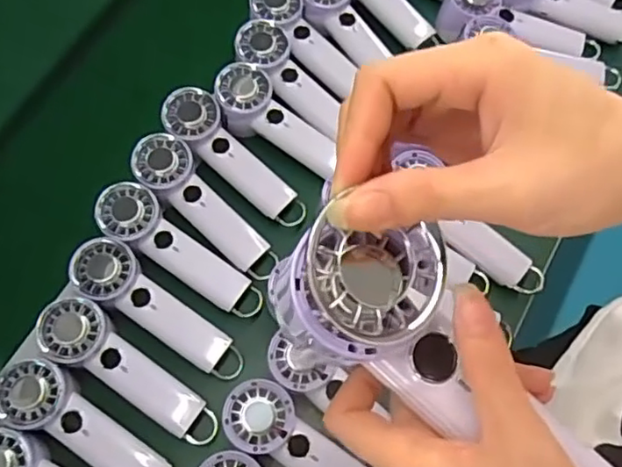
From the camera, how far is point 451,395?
25.8 cm

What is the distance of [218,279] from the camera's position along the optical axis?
2.081 feet

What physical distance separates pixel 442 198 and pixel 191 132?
1.625ft

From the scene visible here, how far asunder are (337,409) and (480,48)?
0.535 feet

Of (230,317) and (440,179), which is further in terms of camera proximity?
(230,317)

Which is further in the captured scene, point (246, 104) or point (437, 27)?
point (437, 27)

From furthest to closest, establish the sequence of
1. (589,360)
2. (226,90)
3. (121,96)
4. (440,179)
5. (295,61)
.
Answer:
1. (121,96)
2. (295,61)
3. (226,90)
4. (589,360)
5. (440,179)

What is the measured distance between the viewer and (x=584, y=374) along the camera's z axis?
442mm

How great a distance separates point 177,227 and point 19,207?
10.17 inches

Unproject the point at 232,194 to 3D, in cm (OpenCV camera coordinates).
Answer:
(-8.7, -4.3, 66.6)

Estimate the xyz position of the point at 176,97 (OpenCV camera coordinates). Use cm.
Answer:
(-14.6, -14.7, 65.9)

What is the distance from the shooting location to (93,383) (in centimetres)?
58.8

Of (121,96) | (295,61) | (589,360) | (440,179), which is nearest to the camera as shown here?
(440,179)

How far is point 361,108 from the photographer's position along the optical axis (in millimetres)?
216

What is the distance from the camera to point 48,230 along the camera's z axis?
76.9 centimetres

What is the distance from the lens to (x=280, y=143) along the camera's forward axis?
2.278ft

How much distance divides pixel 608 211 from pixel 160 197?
19.90 inches

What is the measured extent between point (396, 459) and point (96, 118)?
0.68 m

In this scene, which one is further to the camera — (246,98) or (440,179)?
(246,98)

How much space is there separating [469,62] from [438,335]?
4.57 inches

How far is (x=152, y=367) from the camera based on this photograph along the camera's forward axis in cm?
59.5

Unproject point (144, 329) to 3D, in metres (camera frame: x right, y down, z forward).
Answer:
(-0.167, 0.096, 0.609)

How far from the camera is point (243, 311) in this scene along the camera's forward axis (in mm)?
626
